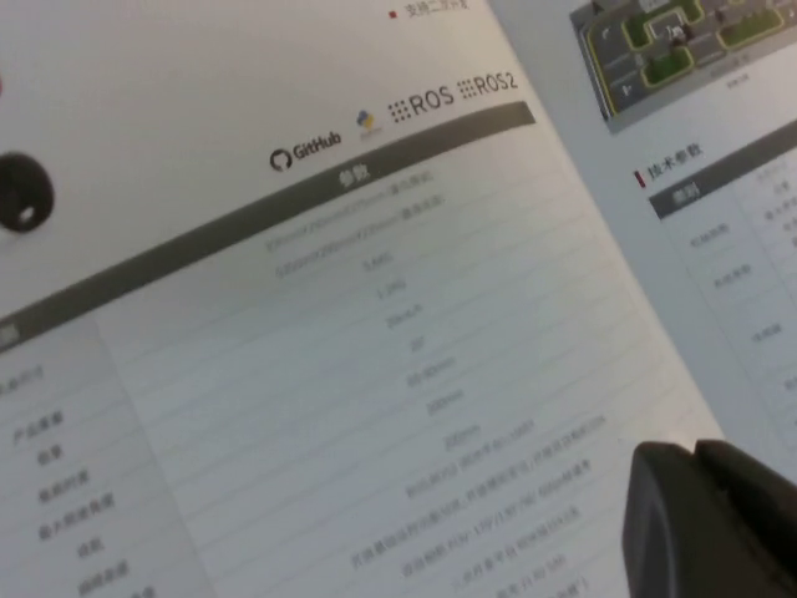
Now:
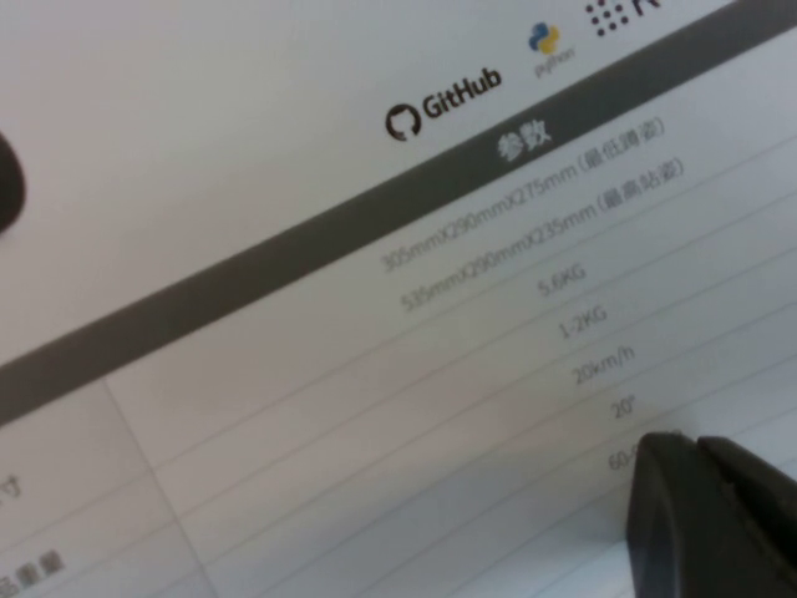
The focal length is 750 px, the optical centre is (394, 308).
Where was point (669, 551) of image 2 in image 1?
on the gripper
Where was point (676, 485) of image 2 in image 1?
on the gripper
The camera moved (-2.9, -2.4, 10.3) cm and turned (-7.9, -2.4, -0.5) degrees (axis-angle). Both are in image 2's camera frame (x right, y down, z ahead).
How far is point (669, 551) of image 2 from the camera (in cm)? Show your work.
In image 1: it moves with the camera, so can't triangulate
Depth ~ 9.2 cm
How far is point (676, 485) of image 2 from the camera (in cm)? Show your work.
In image 1: it moves with the camera, so can't triangulate
Depth ~ 9.5 cm
